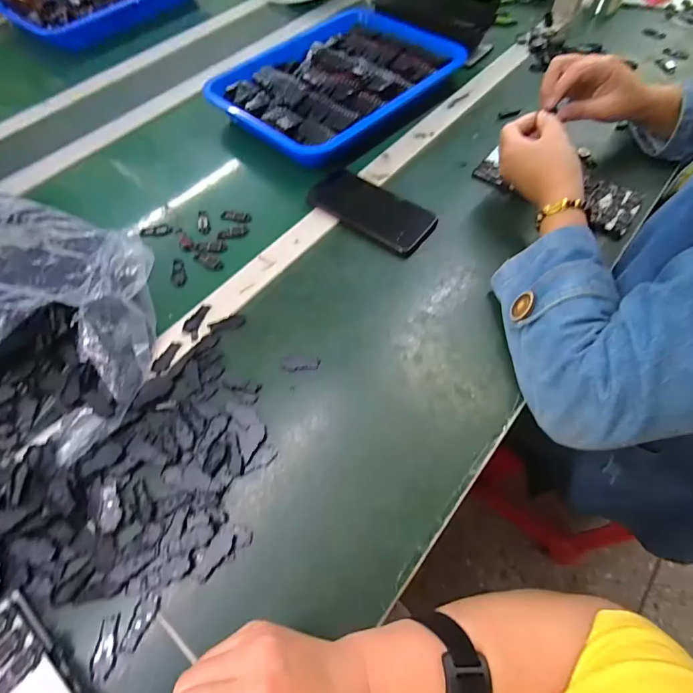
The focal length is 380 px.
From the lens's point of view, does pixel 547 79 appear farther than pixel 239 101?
No

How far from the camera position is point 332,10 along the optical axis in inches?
31.32

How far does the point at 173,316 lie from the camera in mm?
433

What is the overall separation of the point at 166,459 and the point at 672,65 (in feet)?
3.162

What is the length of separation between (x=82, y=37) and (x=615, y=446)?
1072mm

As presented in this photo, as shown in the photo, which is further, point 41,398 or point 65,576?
point 41,398

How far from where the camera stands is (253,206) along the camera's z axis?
0.519m

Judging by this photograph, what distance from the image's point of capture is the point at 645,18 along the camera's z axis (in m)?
0.768

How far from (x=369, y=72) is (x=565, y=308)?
1.646ft

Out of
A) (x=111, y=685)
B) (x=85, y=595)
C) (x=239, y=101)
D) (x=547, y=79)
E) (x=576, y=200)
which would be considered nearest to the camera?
(x=111, y=685)

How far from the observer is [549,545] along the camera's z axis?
934 mm

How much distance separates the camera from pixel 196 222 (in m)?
0.504

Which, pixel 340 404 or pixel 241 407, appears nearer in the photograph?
pixel 241 407

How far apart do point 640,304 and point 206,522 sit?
0.383m

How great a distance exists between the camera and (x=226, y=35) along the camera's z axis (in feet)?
2.562

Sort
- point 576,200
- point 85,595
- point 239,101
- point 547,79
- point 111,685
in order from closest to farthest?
1. point 111,685
2. point 85,595
3. point 576,200
4. point 547,79
5. point 239,101

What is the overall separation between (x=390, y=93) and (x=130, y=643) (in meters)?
0.710

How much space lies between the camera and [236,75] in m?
0.617

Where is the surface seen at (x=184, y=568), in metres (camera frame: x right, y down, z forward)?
(-0.129, 0.177, 0.306)

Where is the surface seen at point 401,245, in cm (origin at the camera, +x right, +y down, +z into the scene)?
(6.6, -12.1, 46.2)

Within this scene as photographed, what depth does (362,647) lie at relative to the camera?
24.2cm

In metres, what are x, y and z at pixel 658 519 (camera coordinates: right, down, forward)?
(0.422, 0.234, 0.520)

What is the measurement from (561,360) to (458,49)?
1.930ft
